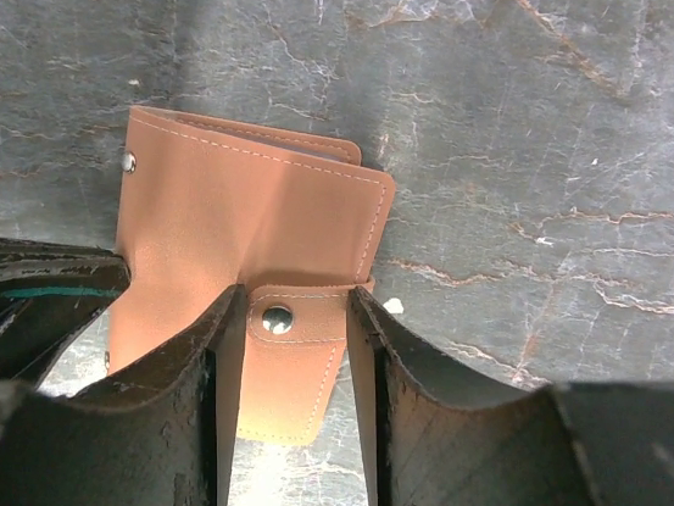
| L/R offset from the fingertips to the metal snap at (278,318) | Left: 0.2 inches |
| the card holder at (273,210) distance from fingertips | 1.1 inches |
